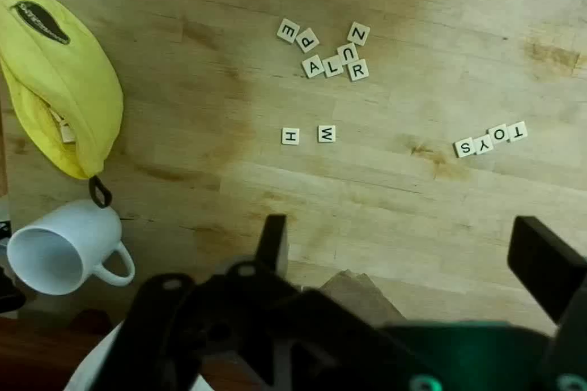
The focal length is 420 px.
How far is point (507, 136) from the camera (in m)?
0.46
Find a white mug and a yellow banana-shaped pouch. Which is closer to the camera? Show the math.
White mug: at (91, 227), depth ≈ 46.8 cm
Yellow banana-shaped pouch: at (66, 85), depth ≈ 38.2 cm
Compare the depths: 38.2 < 46.8
Closer to the camera: yellow banana-shaped pouch
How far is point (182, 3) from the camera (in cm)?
42.9
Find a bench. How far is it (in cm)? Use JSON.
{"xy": [405, 198], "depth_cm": 49.0}
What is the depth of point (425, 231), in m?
0.50
